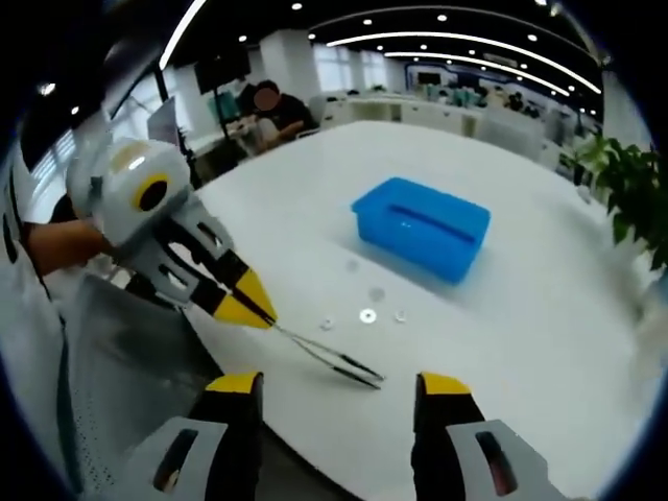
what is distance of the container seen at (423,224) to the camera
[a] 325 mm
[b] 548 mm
a
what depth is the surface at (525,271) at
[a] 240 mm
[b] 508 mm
a
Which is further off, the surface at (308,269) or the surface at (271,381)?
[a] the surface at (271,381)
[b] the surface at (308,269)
b
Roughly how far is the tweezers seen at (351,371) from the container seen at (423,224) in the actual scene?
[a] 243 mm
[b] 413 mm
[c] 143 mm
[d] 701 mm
a
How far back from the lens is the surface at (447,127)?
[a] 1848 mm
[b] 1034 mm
a
